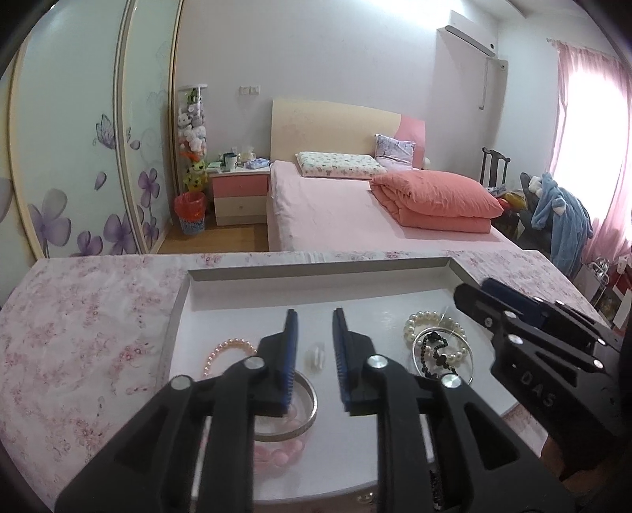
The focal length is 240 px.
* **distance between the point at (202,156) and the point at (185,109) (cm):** 43
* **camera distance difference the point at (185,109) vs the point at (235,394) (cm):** 135
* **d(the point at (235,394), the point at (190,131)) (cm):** 199
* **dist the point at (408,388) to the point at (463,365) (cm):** 18
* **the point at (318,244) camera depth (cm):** 94
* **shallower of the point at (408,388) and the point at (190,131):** point at (408,388)
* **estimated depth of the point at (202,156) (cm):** 169
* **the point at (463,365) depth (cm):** 18
